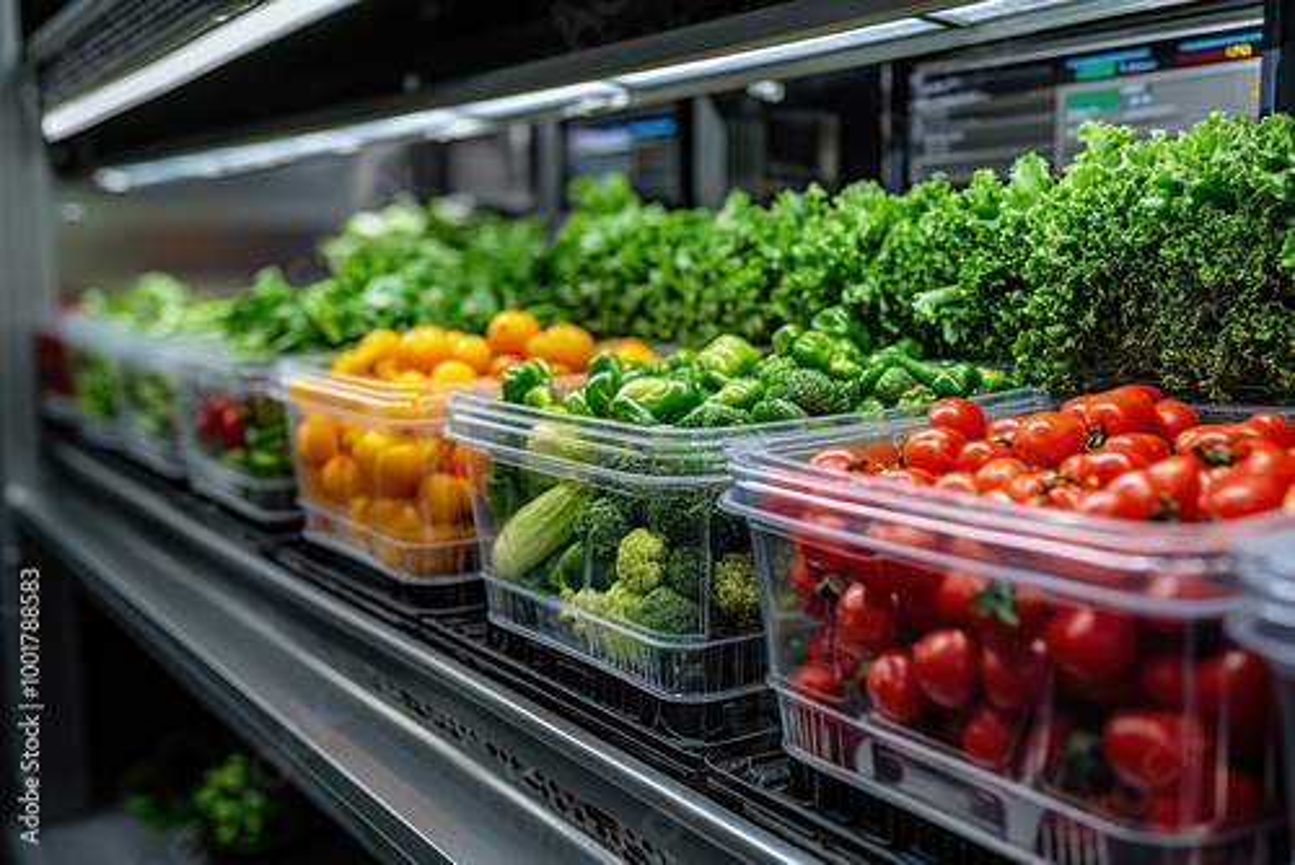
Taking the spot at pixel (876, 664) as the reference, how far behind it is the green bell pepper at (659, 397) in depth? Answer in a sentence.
My estimate is 0.166 metres.

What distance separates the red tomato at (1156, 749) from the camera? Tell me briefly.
0.690 metres, roughly.

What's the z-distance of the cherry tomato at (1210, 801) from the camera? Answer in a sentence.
It's about 0.689 metres away.

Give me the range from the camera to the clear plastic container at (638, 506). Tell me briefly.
Roughly 0.913 metres from the viewpoint.

